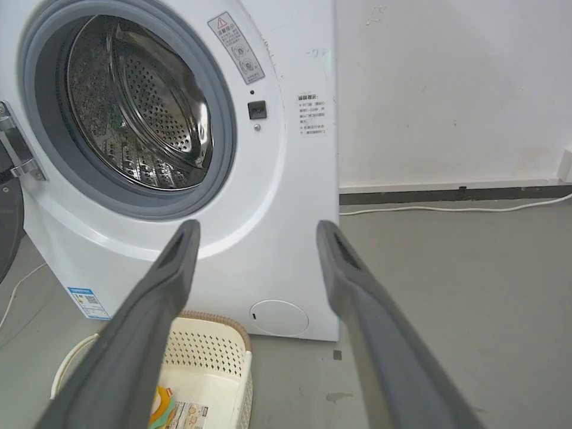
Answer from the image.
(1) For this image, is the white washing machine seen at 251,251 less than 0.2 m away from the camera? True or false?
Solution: false
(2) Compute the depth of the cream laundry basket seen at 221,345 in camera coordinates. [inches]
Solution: 20.8 in
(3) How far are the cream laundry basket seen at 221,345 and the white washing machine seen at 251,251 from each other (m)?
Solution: 0.201 m
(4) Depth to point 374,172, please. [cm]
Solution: 94.2 cm
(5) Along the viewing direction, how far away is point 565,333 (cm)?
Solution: 58.9 cm
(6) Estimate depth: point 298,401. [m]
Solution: 0.527 m
